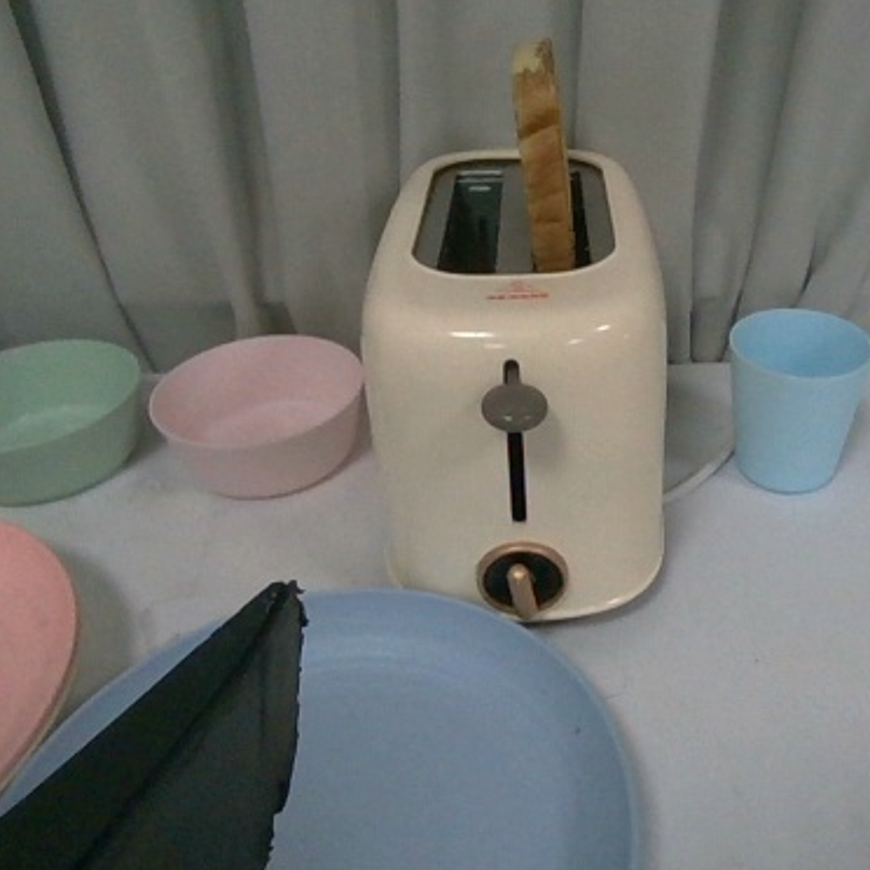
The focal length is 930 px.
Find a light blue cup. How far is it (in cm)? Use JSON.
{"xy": [805, 419], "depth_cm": 48.7}
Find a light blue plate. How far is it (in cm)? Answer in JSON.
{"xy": [461, 770], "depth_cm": 37.0}
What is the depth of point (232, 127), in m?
0.519
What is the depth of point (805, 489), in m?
0.522
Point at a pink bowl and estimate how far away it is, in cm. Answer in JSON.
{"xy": [258, 415], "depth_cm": 58.2}
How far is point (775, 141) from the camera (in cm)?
54.1
